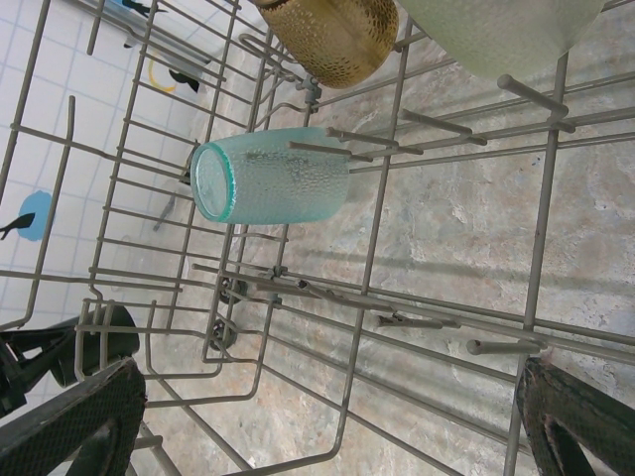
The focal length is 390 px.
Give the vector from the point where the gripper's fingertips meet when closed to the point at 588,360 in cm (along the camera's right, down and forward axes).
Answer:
(13.0, 2.5, 9.4)

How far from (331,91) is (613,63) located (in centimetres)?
24.7

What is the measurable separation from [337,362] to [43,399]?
24.80 inches

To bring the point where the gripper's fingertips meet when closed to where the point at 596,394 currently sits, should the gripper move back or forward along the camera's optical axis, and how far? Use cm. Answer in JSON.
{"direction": "back", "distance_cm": 2.3}

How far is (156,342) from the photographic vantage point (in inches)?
24.91

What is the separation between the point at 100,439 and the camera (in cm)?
8.3

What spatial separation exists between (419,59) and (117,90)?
613 mm

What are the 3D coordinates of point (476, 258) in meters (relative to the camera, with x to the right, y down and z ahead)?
(0.098, 0.012, 0.245)

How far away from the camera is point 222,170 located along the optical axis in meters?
0.251

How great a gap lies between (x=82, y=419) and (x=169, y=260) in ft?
2.081

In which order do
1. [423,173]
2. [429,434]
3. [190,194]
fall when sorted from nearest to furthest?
[429,434] < [423,173] < [190,194]

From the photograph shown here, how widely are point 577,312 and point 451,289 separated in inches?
2.88

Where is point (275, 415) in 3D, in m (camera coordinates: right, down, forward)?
(-0.043, 0.165, 0.362)

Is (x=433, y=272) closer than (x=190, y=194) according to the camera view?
Yes

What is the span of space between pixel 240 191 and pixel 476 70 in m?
0.154

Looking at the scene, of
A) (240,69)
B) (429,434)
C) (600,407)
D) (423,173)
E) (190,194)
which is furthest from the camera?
(190,194)

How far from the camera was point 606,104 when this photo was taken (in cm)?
20.7

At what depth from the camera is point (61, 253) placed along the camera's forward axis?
67.1cm

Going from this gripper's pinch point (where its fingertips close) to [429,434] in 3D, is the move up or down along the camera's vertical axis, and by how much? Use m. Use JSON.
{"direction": "down", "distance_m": 0.089}

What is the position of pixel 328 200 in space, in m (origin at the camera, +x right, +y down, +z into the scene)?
(0.006, -0.028, 0.289)

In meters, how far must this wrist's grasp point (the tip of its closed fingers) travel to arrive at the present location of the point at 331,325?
0.239

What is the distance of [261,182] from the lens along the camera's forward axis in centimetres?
25.5

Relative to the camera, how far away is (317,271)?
36.1 cm

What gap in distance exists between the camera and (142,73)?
0.735 meters

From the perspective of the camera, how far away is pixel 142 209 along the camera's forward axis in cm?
75.0

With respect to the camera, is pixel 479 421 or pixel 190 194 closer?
pixel 479 421

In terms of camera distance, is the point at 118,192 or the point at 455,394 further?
the point at 118,192
